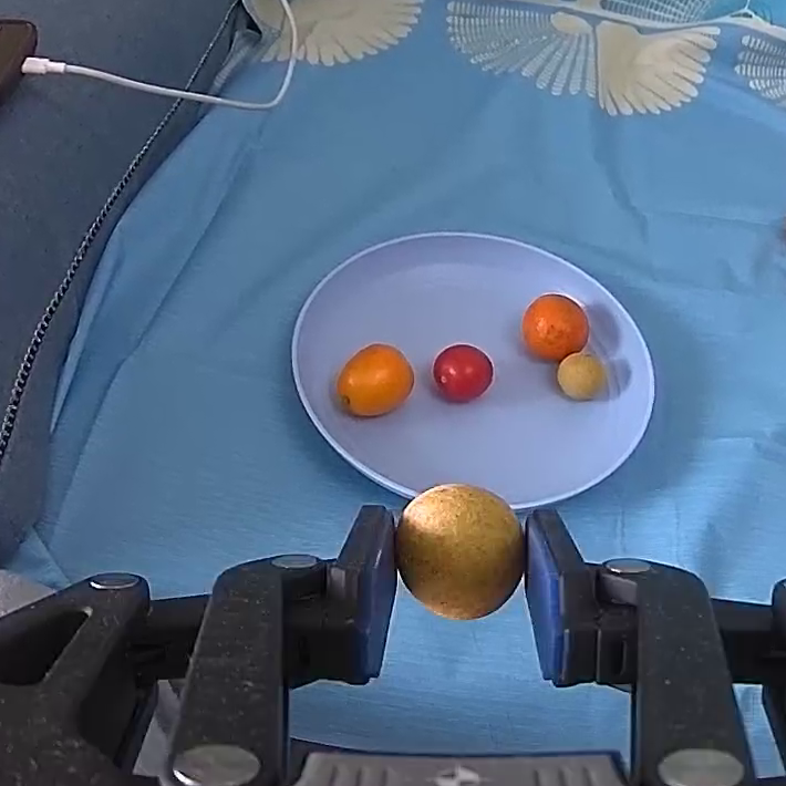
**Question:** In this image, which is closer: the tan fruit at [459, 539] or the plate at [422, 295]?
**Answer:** The tan fruit

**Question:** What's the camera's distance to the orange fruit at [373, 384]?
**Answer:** ~42.1 centimeters

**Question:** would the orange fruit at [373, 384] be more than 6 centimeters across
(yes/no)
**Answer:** No

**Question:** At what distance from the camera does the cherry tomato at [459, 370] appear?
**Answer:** ~43.8 centimeters

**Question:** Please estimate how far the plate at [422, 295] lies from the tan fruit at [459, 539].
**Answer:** ~36.7 centimeters

